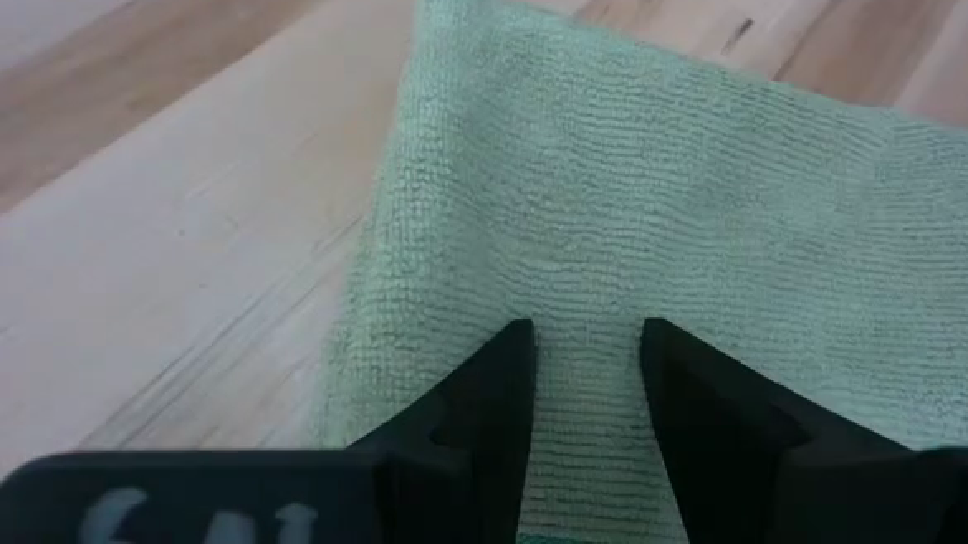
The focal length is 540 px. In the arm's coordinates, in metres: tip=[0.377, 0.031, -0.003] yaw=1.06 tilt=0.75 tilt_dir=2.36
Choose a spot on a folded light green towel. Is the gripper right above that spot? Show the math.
Folded light green towel: pixel (695, 197)
Where the gripper would land: (580, 347)
Offset right in the picture ≈ 0.028 m
Offset up in the picture ≈ 0.035 m
Picture right, in the arm's axes = (cos(yaw), sin(yaw)) = (cos(1.06), sin(1.06)) = (0.489, 0.872)
Picture up, in the arm's axes = (-sin(yaw), cos(yaw)) = (-0.872, 0.489)
Move = offset right · picture right + offset up · picture up = 0.028 · (0.489, 0.872) + 0.035 · (-0.872, 0.489) = (-0.017, 0.042) m
Target = tip + move = (0.377, 0.031) + (-0.017, 0.042) = (0.360, 0.073) m
Distance to move = √((-0.017)² + 0.042²) = 0.045 m
Lined up (within 0.02 m)? 0.045 ≥ 0.02, so no
